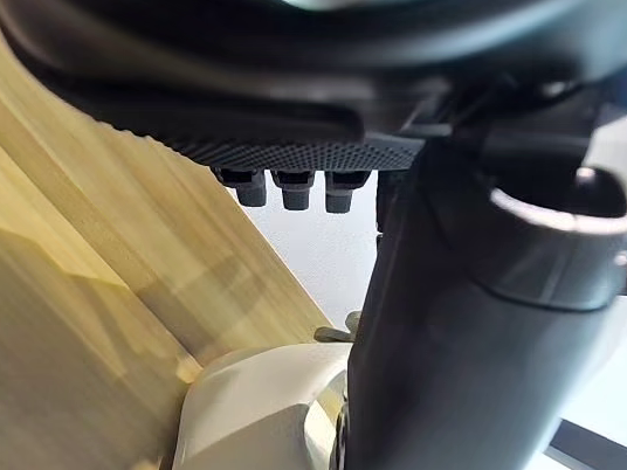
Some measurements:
Prompt: which of the spot at pixel (270,430) and the spot at pixel (418,320) does the camera see from farther away
Response: The spot at pixel (270,430)

Prompt: Figure out whether the spot at pixel (153,136) or the spot at pixel (1,159) is nearer the camera.
Response: The spot at pixel (153,136)

Prompt: What's the depth to the spot at pixel (12,222)? Report lengths in inches.
Response: 5.3 inches

Prompt: Tell me which of the spot at pixel (344,87) and the spot at pixel (9,172) is more distant from the lens.
Response: The spot at pixel (9,172)

Prompt: Next, the distance between the spot at pixel (9,172) and the spot at pixel (270,430). Report lengths in inches.
Response: 5.8 inches

